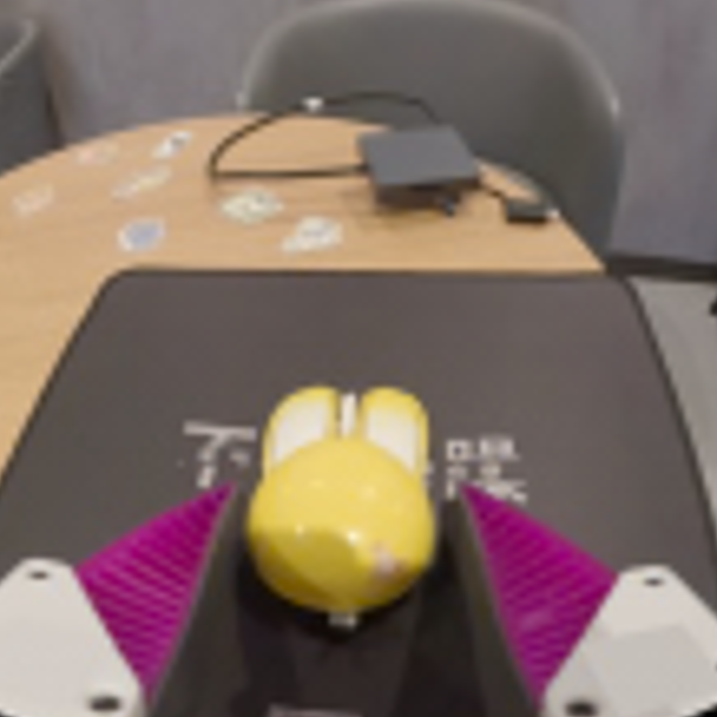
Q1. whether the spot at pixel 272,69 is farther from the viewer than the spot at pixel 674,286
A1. No

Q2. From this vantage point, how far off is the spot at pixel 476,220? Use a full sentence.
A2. The camera is separated from the spot at pixel 476,220 by 35.1 cm.

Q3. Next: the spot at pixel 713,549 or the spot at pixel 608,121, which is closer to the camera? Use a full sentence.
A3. Comparing the spot at pixel 713,549 and the spot at pixel 608,121, the smaller distance from the camera belongs to the spot at pixel 713,549.

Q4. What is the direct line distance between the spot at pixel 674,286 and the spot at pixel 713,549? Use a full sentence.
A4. The distance from the spot at pixel 674,286 to the spot at pixel 713,549 is 148.3 cm.

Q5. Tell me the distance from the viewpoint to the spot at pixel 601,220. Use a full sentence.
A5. Measured from the camera, the spot at pixel 601,220 is 83.9 cm away.

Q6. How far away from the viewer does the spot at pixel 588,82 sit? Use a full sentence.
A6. The depth of the spot at pixel 588,82 is 78.3 cm.

